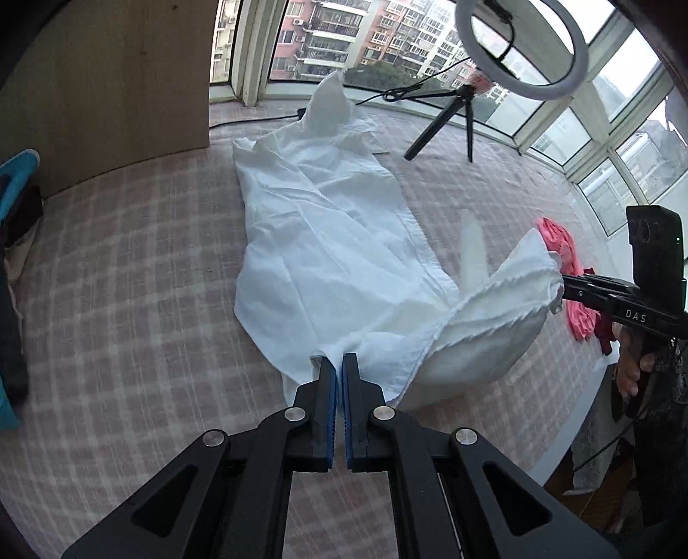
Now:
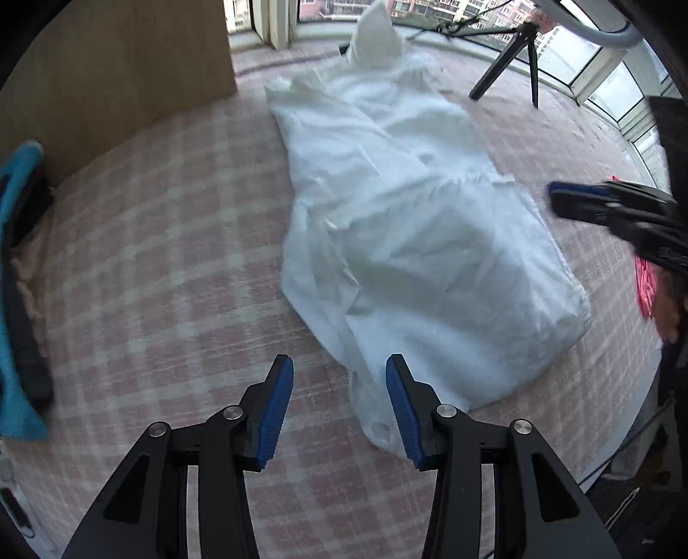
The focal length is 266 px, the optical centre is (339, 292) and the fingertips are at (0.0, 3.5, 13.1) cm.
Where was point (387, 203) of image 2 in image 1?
[316, 252]
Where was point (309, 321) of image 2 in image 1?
[254, 338]
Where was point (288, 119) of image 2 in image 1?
[247, 177]
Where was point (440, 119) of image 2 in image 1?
[370, 181]
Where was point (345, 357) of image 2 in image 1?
[283, 366]
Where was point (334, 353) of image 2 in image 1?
[274, 363]
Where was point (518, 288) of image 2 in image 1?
[422, 318]
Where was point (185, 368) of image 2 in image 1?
[152, 370]
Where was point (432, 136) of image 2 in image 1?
[360, 195]
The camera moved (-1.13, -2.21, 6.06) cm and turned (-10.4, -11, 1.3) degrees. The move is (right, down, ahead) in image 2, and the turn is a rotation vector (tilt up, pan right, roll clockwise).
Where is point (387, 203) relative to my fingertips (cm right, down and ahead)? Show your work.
In image 1: (316, 252)
Lens distortion: too large to triangulate
Estimated depth ≈ 16.4 cm
Right of the camera ≈ 3.1 cm
Down from the camera ≈ -5.8 cm
Offset = (right, down, depth) − fingertips = (3.1, -5.8, 16.4) − (0.0, 3.5, 13.1) = (3.1, -9.3, 3.3) cm
Between the fingers? no
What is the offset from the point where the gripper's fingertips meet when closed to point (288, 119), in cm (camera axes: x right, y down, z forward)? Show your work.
In image 1: (247, 177)
Lens distortion: too large to triangulate
Estimated depth ≈ 20.9 cm
Right of the camera ≈ -4.8 cm
Down from the camera ≈ -16.3 cm
Offset = (right, down, depth) − fingertips = (-4.8, -16.3, 20.9) − (0.0, 3.5, 13.1) = (-4.8, -19.8, 7.8) cm
Between the fingers? no
